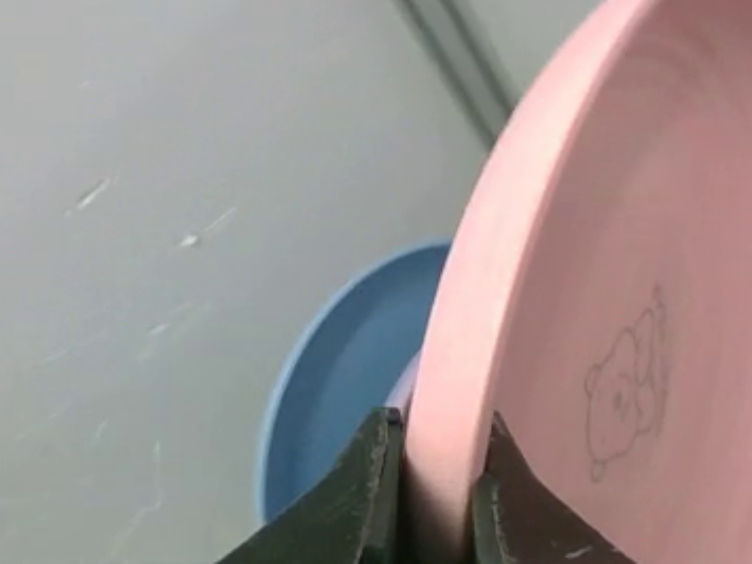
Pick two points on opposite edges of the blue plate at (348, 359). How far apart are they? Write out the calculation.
Real size ~ 12.4 cm
Edge pixels: (259, 470), (444, 244)
Apparent size = sqrt((444 - 259)**2 + (470 - 244)**2) = 292 px
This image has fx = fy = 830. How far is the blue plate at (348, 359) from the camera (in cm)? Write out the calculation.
Depth = focal length * real size / apparent size = 830 * 12.4 / 292 = 35.2 cm
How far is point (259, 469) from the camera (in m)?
0.326
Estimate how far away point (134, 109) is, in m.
0.415
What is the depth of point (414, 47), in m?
0.532
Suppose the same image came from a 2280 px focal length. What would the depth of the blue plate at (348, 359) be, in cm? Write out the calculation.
Depth = focal length * real size / apparent size = 2280 * 12.4 / 292 = 96.8 cm
